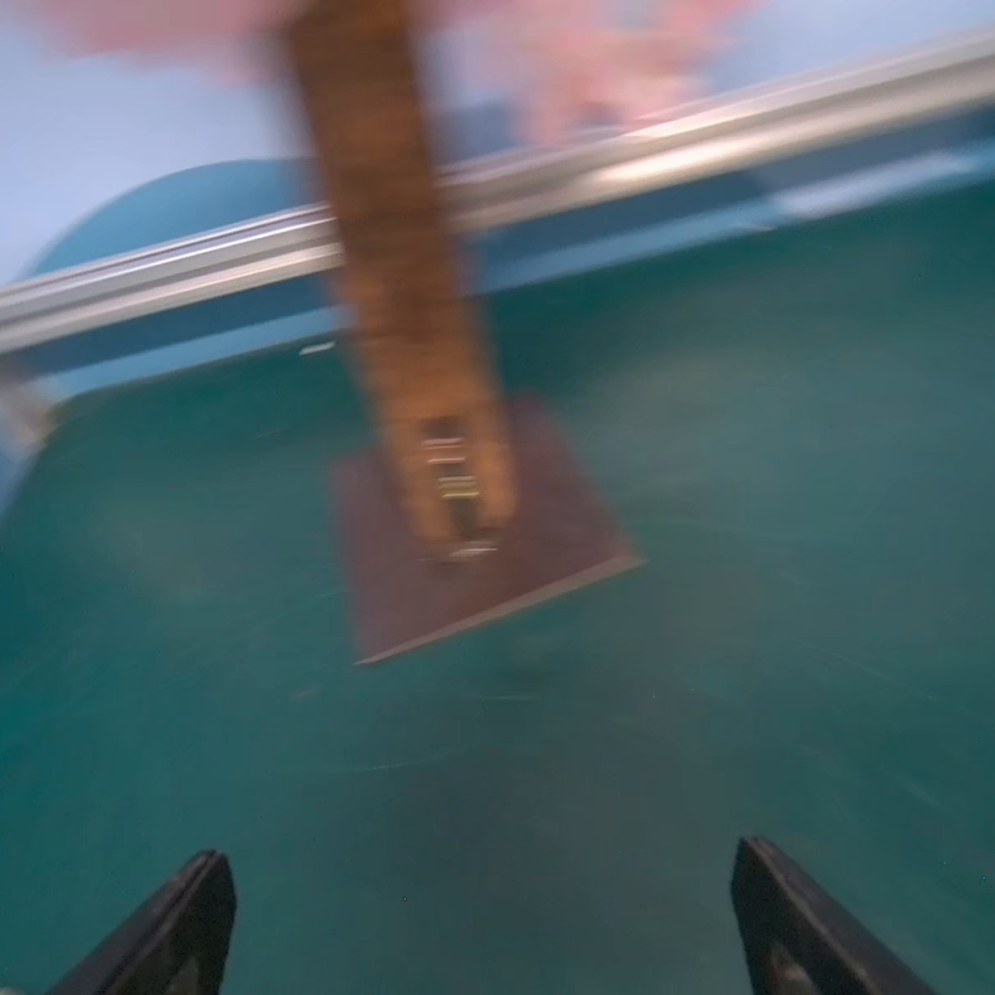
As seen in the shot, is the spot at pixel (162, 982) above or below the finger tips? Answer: Below.
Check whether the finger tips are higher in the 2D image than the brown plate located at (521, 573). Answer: No.
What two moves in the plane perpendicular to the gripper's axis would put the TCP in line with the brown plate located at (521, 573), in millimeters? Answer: Right: 22 mm and down: 46 mm.
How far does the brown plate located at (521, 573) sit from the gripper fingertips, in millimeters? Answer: 177 mm.
